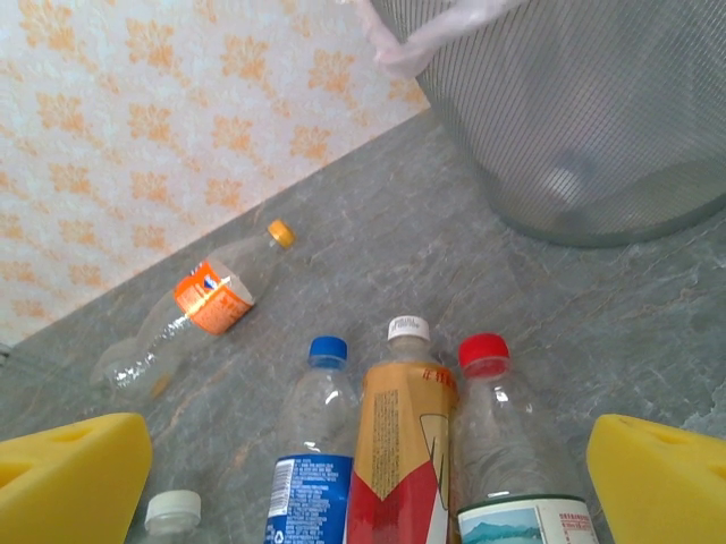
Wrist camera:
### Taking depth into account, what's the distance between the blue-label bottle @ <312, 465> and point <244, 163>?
The distance is about 40.7 cm.

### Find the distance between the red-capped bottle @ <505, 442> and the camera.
Its depth is about 23.8 cm.

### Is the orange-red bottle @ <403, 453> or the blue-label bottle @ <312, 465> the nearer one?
The orange-red bottle is closest.

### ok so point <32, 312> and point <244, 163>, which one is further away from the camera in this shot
Point <32, 312> is the farther one.

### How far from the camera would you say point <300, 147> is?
56.2 cm or so.

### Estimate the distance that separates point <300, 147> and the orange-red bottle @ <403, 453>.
Somewhere around 42.0 cm.

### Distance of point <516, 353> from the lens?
Estimated at 31.3 cm.

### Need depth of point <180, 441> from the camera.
Roughly 43.2 cm from the viewpoint.

